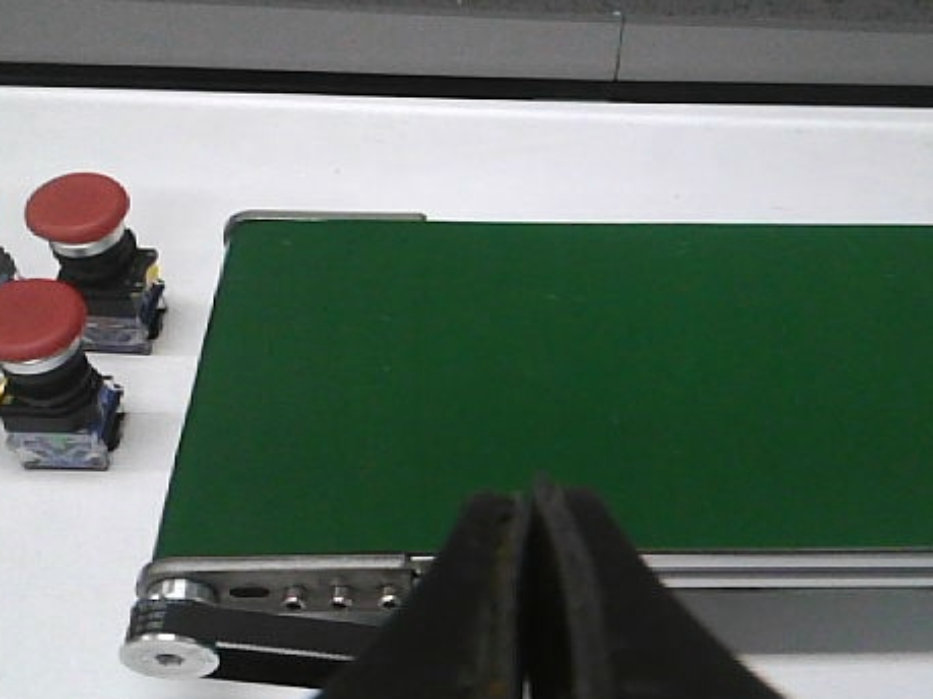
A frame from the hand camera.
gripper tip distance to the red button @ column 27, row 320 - 0.293 m
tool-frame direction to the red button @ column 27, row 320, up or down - down
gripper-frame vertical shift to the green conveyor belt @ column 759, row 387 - down by 0.072 m
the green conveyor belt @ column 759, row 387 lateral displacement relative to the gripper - right by 0.087 m
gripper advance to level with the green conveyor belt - 0.228 m
